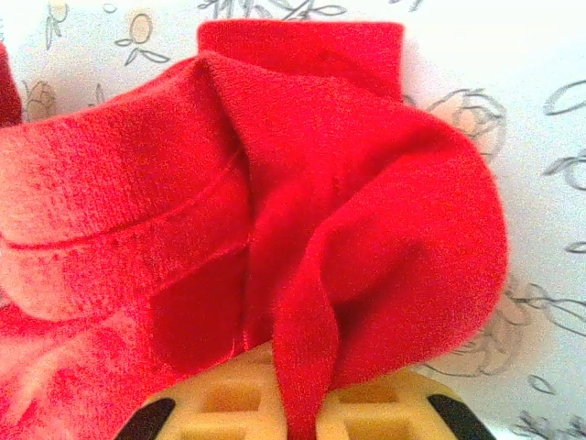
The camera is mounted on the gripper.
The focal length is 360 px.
Query: Give the depth of the t-shirt near (x=348, y=211) relative to the camera. I need it in m.
Result: Roughly 0.072 m.
Query: Estimate depth: the spot at (x=319, y=391). I need it in m.
Result: Roughly 0.064 m.
Query: Find the depth of the spot at (x=27, y=34). I need it in m.
Result: Roughly 0.127 m.
Query: How far off is the spot at (x=572, y=79) from whoever took this picture (m)?
Result: Roughly 0.062 m.
Query: Is the spot at (x=168, y=223) further back in the scene than the spot at (x=133, y=52)?
Result: No.
